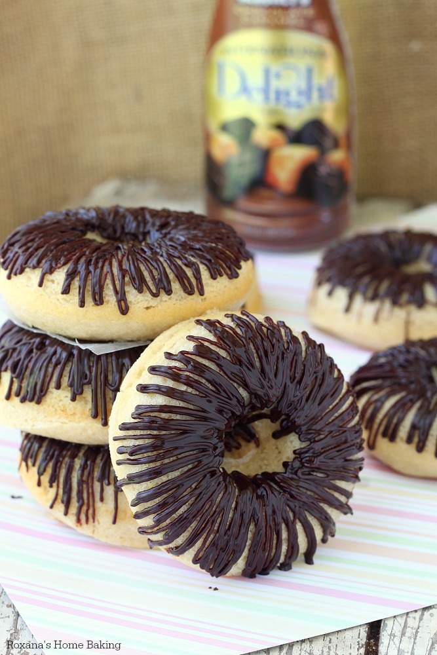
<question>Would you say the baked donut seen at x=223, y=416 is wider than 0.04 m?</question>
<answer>yep</answer>
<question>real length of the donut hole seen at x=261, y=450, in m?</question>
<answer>0.03</answer>
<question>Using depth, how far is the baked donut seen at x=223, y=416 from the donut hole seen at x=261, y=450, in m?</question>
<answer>0.03</answer>
